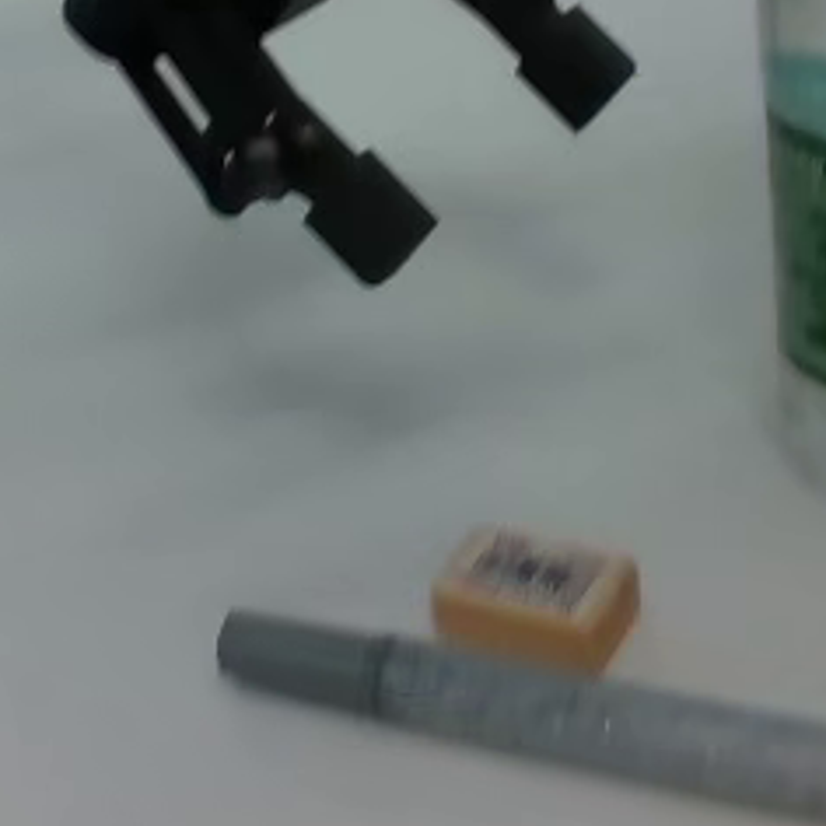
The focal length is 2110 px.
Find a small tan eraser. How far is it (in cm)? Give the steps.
Pixel: (558, 603)
Edge pixels: (442, 577), (633, 620)
Size in the image = sqrt((633 - 442)^2 + (620 - 577)^2) = 196 px
Real size ≈ 3.5 cm
Distance from the camera = focal length * real size / size in the image = 2110 * 3.5 / 196 = 37.7 cm
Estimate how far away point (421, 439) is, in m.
0.461
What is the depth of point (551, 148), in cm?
58.4
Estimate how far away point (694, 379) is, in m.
0.469
